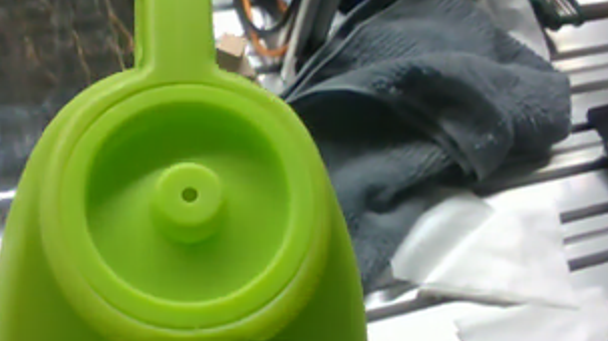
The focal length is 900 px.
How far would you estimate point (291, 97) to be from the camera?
2.302 feet

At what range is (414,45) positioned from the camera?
779mm

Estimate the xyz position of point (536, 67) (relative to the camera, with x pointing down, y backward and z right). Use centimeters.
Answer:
(-9.1, -81.3, 20.2)

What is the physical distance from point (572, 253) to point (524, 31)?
0.234m

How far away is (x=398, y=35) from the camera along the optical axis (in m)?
0.784

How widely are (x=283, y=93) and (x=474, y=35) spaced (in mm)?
210

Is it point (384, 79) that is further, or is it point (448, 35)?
point (448, 35)

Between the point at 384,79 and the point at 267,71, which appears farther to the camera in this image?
the point at 267,71

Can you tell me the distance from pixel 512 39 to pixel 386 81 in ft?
0.665

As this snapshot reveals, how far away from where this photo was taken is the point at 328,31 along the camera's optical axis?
0.740 meters

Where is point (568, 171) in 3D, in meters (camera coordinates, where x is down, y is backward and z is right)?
(0.000, -0.803, 0.224)

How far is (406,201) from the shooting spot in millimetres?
715

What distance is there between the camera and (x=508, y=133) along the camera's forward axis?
2.413 ft

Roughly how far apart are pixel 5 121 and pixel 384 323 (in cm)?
32.9

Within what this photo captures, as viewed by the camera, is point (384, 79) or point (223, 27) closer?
point (384, 79)

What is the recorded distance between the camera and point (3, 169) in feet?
2.200

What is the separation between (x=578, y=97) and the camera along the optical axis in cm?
86.1

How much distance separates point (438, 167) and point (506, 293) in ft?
0.349

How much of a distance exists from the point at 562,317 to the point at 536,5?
33.4cm

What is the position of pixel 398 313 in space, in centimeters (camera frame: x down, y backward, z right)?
(10.4, -68.4, 6.8)

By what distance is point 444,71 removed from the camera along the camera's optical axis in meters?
0.706
